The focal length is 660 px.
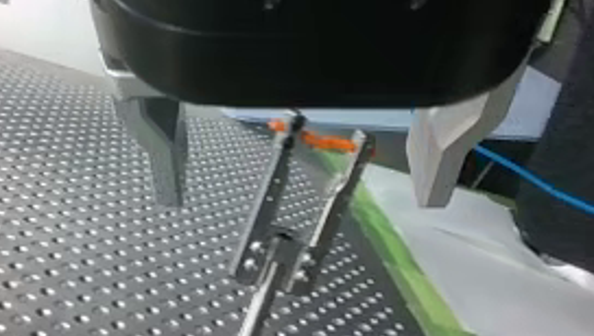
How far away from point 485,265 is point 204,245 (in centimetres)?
34.5

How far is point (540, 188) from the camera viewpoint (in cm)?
86.9

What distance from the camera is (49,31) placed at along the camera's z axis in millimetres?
1180

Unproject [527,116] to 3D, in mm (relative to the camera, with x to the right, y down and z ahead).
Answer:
(352, -79, 1046)

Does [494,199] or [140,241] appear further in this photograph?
[494,199]

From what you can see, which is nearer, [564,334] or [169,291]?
[169,291]

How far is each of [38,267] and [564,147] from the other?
0.679m

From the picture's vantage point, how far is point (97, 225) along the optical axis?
1.496ft

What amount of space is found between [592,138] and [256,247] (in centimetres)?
71.7

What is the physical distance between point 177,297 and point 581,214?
0.608 meters

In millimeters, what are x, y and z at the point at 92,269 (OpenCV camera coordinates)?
(-125, 63, 402)

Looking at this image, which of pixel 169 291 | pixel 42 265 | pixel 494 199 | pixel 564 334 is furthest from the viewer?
pixel 494 199

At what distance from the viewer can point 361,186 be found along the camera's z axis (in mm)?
777

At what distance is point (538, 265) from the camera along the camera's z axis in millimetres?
837

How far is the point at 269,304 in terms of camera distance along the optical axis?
0.242m

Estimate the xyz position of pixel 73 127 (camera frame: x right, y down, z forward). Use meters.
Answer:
(-0.212, -0.038, 0.617)

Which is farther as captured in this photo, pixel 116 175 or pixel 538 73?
pixel 538 73

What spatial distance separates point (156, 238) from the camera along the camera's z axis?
470 mm

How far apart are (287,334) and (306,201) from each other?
252mm

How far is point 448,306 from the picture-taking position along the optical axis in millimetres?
548

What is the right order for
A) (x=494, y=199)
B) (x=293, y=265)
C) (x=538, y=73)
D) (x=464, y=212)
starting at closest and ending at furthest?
(x=293, y=265) < (x=464, y=212) < (x=494, y=199) < (x=538, y=73)

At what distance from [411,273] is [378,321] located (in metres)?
0.116

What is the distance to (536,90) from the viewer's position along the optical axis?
1.188 m
